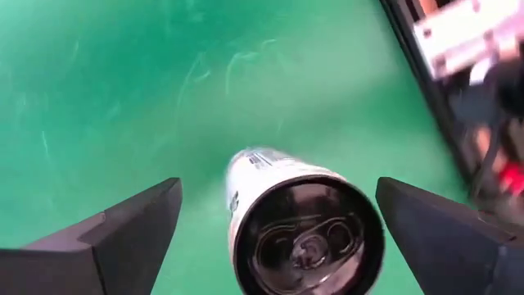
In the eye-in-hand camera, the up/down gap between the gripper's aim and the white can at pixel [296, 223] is 0.4 inches down.
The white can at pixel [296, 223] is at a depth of 4.2 inches.
